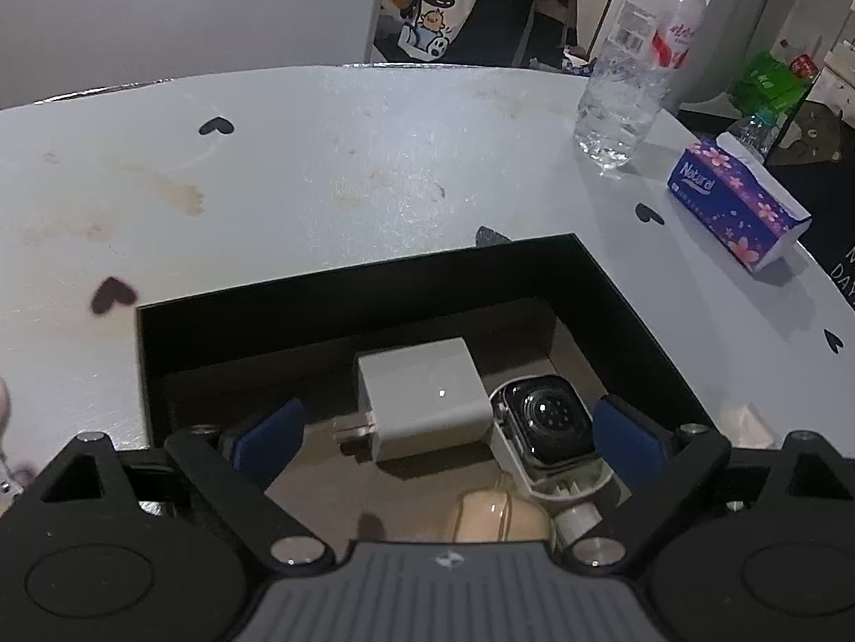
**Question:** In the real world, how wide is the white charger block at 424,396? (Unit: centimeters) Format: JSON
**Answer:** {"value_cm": 5.2}

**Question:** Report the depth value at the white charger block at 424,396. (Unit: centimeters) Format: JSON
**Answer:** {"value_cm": 20.5}

